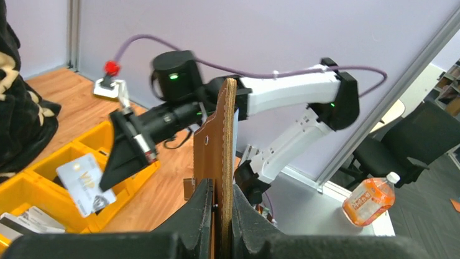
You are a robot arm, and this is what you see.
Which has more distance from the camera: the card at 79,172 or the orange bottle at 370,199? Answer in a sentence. It would be the orange bottle.
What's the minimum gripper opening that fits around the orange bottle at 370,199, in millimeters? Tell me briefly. Best guess: 104 mm.
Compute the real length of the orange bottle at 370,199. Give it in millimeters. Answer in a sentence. It comes to about 202 mm.
